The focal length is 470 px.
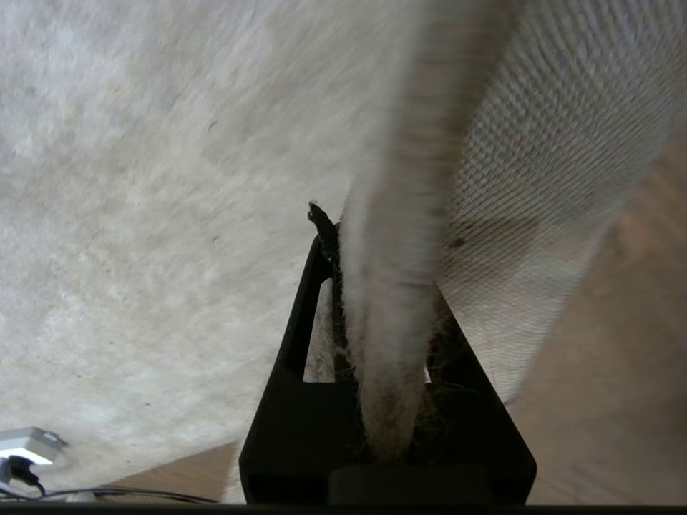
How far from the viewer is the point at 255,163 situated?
0.929 ft

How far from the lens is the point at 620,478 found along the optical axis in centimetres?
60.1

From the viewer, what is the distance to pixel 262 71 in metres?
0.241

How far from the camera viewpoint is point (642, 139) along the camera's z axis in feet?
0.852

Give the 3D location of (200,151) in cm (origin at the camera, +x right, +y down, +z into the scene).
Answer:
(-8.6, -6.3, 27.9)

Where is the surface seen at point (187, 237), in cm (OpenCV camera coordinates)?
(-11.3, -1.4, 33.2)

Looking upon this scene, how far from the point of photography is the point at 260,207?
0.308 metres

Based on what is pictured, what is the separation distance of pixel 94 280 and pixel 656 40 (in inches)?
15.63

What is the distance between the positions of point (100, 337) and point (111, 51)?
30.0 cm

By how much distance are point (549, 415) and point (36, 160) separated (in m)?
0.521

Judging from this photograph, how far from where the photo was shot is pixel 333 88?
24.7cm

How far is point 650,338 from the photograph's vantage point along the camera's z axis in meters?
0.400

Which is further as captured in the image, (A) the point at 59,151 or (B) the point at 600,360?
(B) the point at 600,360

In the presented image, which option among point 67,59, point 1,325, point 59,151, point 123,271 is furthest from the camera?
point 1,325

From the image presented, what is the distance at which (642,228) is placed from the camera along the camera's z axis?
1.034ft

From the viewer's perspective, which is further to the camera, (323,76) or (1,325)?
(1,325)

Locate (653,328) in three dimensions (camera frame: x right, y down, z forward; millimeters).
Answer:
(252, 58, 391)

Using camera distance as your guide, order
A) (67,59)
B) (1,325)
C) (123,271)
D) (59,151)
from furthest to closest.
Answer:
(1,325)
(123,271)
(59,151)
(67,59)

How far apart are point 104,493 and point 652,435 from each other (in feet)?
2.828

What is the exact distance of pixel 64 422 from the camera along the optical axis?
1.956 ft

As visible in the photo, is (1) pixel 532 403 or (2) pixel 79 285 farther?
(1) pixel 532 403

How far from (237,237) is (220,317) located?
0.339 feet

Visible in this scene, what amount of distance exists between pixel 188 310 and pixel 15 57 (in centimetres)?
22.4
